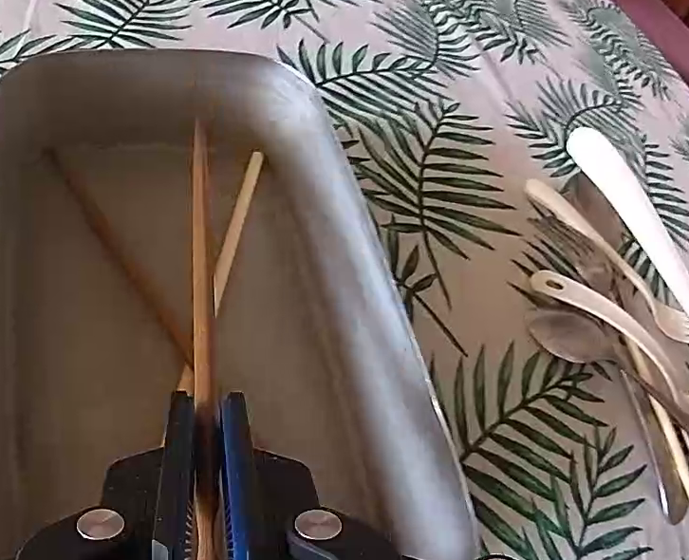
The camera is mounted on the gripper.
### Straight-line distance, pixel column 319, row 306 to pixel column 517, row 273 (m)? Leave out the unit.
0.11

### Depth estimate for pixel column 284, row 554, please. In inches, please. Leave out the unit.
3

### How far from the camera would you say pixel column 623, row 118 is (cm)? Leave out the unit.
43

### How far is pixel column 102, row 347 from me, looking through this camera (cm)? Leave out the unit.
19

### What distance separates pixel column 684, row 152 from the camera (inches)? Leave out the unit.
18

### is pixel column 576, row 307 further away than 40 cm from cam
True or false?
false

